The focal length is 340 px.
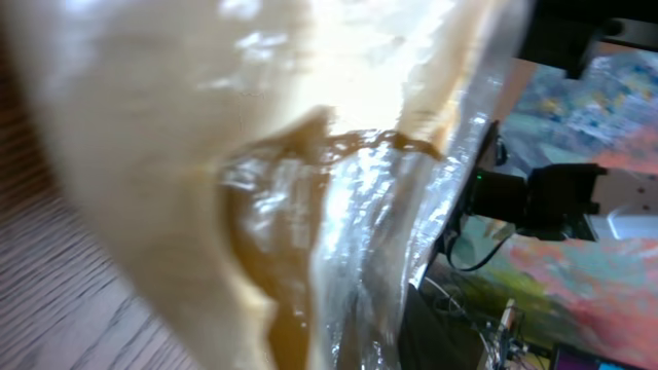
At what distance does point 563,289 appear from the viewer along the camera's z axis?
130.1 cm

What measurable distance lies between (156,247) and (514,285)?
1.569m

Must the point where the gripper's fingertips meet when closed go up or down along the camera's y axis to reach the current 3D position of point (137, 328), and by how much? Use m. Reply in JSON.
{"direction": "down", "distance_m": 0.037}

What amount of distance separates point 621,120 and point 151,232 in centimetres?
104.3

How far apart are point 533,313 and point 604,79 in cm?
107.6

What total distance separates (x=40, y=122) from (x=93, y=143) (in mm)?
22

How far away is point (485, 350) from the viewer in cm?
130.4

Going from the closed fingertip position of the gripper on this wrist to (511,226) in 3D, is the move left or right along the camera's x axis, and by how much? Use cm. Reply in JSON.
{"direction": "right", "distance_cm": 22.8}

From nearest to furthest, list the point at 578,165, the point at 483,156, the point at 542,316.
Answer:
the point at 578,165 → the point at 483,156 → the point at 542,316

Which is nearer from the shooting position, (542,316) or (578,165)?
(578,165)

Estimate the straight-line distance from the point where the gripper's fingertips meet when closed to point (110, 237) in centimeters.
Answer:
11.6

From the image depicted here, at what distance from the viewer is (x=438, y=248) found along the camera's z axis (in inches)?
16.73

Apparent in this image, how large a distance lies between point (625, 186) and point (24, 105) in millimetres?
468

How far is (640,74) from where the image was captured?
0.748 metres

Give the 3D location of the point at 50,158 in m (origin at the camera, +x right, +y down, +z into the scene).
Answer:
(-0.108, -0.011, 0.128)

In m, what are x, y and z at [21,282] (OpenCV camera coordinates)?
(-0.119, 0.037, 0.127)

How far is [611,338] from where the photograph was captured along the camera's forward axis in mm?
1316

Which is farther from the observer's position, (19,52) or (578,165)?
(578,165)

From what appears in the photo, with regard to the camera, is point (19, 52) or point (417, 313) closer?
point (417, 313)

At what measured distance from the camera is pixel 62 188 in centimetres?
13.2

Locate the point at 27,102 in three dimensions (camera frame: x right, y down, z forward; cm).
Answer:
(-10.9, -3.0, 11.9)

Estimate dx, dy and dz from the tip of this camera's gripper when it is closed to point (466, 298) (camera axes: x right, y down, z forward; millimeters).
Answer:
(641, 496, 1469)

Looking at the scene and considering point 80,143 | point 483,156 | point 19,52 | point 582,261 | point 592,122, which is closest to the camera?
point 19,52

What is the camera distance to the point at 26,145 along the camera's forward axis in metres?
0.120

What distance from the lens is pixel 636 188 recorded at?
1.089ft

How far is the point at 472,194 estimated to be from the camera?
0.443 m

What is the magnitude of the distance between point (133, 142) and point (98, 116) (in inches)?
0.68
